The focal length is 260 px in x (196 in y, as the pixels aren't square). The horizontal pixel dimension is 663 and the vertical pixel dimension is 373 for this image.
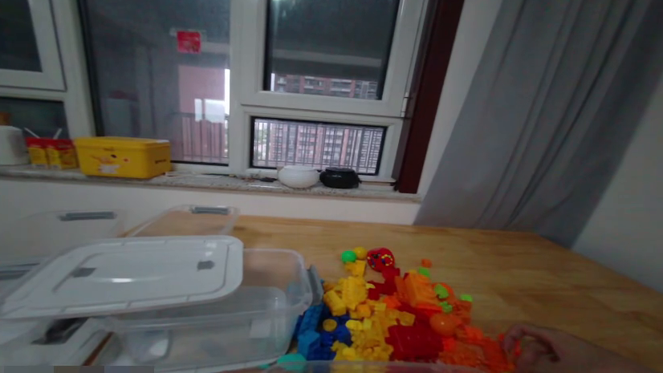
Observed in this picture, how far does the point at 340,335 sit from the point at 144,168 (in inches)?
32.38

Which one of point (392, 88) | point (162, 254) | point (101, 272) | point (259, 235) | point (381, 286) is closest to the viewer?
point (101, 272)

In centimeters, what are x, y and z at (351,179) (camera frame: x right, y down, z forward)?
(6.7, -3.4, 87.7)

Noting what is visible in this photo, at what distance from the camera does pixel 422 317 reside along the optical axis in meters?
0.441

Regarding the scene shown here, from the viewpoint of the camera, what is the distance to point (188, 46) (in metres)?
0.821

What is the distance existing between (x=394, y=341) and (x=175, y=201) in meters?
0.648

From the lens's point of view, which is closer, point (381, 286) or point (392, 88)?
point (381, 286)

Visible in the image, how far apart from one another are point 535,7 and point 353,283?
98.5cm

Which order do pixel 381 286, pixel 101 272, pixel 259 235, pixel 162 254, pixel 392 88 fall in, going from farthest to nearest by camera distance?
pixel 392 88 > pixel 259 235 > pixel 381 286 > pixel 162 254 > pixel 101 272

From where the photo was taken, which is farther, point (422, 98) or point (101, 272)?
point (422, 98)

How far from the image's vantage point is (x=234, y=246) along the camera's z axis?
440mm

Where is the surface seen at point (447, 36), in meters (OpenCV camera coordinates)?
(0.336, -0.578, 0.718)

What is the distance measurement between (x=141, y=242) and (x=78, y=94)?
0.871 metres

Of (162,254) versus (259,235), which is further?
(259,235)

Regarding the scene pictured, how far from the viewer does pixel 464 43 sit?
2.353 feet

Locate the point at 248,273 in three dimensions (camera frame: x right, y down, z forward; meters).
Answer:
(-0.156, 0.218, 0.494)

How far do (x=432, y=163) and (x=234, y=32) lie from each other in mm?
857

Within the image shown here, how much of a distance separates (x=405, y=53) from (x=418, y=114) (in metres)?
0.289

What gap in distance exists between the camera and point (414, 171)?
34.29 inches

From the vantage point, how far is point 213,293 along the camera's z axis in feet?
1.082

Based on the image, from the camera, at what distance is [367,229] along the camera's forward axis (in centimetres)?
86.8

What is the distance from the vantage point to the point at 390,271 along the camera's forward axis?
603mm

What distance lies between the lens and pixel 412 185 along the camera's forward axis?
88.8 cm
